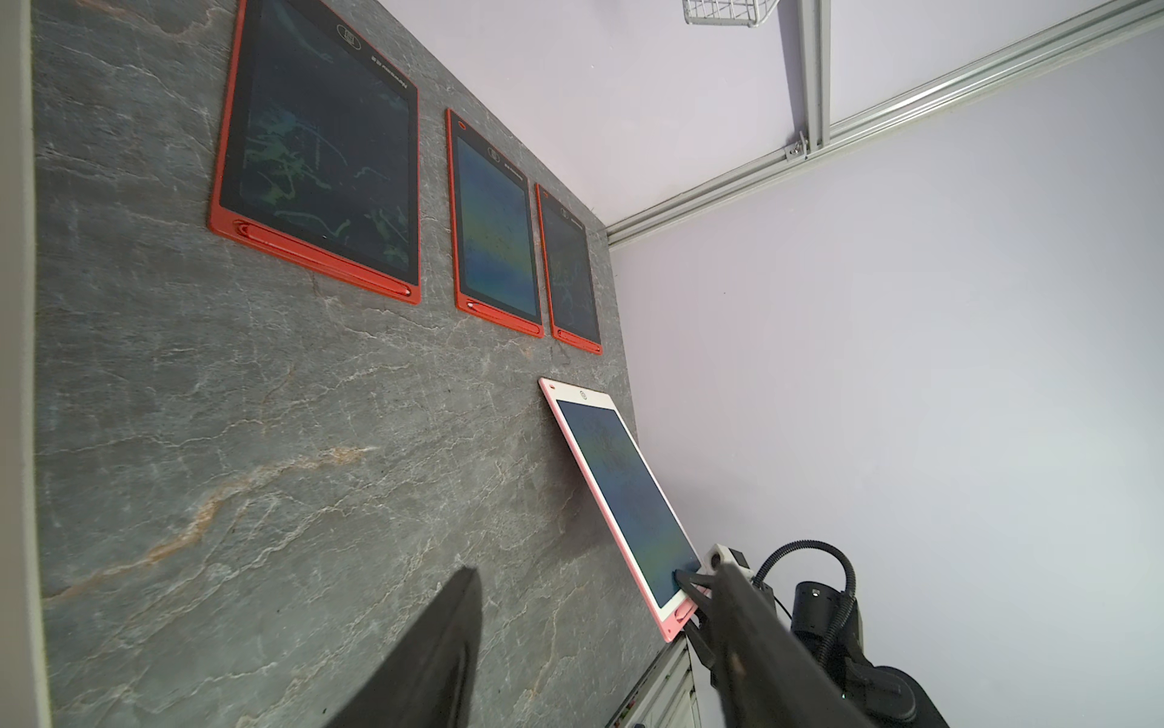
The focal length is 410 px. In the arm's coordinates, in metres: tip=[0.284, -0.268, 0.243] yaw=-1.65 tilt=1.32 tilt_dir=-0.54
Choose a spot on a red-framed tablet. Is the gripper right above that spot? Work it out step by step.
Red-framed tablet: at (317, 178)
Going straight down, the gripper lands at: (165, 619)
Gap right in the image ~ -0.033 m (measured parallel to the ground, though from here the point appears right of the landing spot)
Gap up in the image ~ 0.256 m
Image right, in the arm's axes = (cos(yaw), sin(yaw)) = (cos(-1.65), sin(-1.65)) = (-0.079, -0.997)
Image up, in the arm's axes = (-sin(yaw), cos(yaw)) = (0.997, -0.079)
Move = gap right * image right + gap up * image up = -0.033 * (-0.079, -0.997) + 0.256 * (0.997, -0.079) = (0.258, 0.013) m
Target = tip + move = (0.284, -0.268) + (0.258, 0.013) = (0.542, -0.255) m
Length of the move = sqrt(0.258**2 + 0.013**2) = 0.258 m
Lined up (within 0.02 m)? 0.258 >= 0.02, so no
